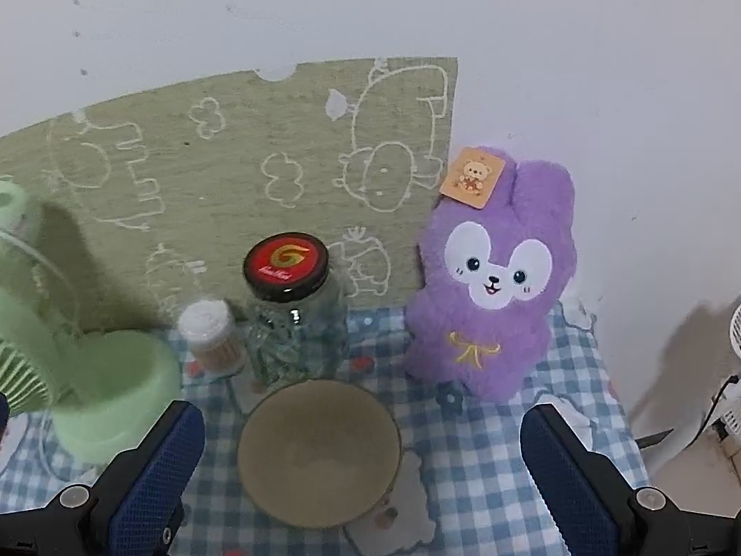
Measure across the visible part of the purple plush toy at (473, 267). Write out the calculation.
Real span ≈ 12.8 cm
Edge pixels: (420, 251), (560, 294)
Span in pixels = √((560 - 420)² + (294 - 251)²) = 146 px
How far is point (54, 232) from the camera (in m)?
0.37
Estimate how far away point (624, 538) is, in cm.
6.1
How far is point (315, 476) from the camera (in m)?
0.33
